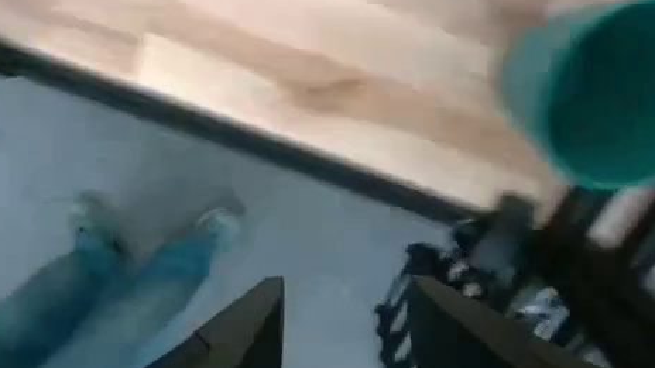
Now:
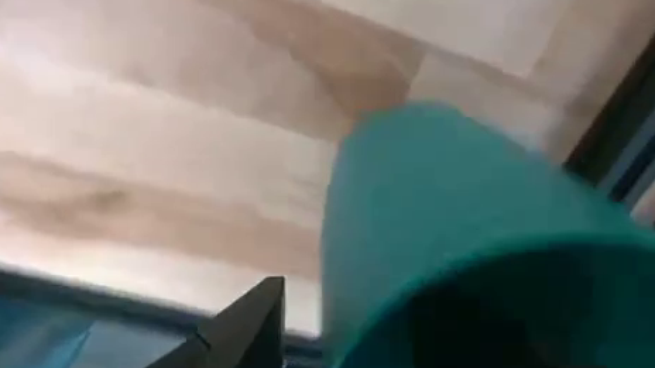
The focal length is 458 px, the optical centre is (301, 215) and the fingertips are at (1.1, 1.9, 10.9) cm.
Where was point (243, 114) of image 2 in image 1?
[440, 27]
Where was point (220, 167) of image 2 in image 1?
[422, 63]
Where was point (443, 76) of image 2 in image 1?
[568, 5]
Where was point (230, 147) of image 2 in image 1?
[430, 50]
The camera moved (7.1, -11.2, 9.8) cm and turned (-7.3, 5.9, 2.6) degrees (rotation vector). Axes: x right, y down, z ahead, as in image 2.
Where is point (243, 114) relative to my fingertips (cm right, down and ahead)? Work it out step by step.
Same point in image 1: (440, 27)
Lens distortion: small
Corrected for the turn = (440, 27) rotated by (7.3, -5.9, -2.6) degrees = (387, -45)
Parallax in y = -45 - 114 = -159 px
Pixels from centre = -45 - 215 = -260 px
Depth = (focal length * move down - pixels from centre * move ahead) / parallax = (458 * (-11.2) - (-260) * 9.8) / (-159) = (-5129.6 - (-2548)) / (-159) = -2581.6 / (-159) = 16.2 cm
Right of the camera = (x - centre x) * depth / focal length = (243 - 301) * 16.2 / 458 = -2.1 cm
Down from the camera = (y - centre y) * depth / focal length = (114 - 215) * 16.2 / 458 = -3.6 cm
From the fingertips = (right, down, depth) - fingertips = (-2.1, -3.6, 16.2) - (1.1, 1.9, 10.9) = (-3.2, -5.5, 5.3) cm
If I closed now, would that point be between the fingertips? no
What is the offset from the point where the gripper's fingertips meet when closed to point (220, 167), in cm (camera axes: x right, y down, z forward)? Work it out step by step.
Same point in image 1: (422, 63)
Lens distortion: small
Corrected for the turn = (422, 63) rotated by (7.3, -5.9, -2.6) degrees = (369, -5)
Parallax in y = -5 - 167 = -172 px
Pixels from centre = -5 - 215 = -220 px
Depth = (focal length * move down - pixels from centre * move ahead) / parallax = (458 * (-11.2) - (-220) * 9.8) / (-172) = (-5129.6 - (-2156)) / (-172) = -2973.6 / (-172) = 17.3 cm
Right of the camera = (x - centre x) * depth / focal length = (220 - 301) * 17.3 / 458 = -3.1 cm
Down from the camera = (y - centre y) * depth / focal length = (167 - 215) * 17.3 / 458 = -1.8 cm
From the fingertips = (right, down, depth) - fingertips = (-3.1, -1.8, 17.3) - (1.1, 1.9, 10.9) = (-4.2, -3.7, 6.4) cm
If I closed now, would that point be between the fingertips? no
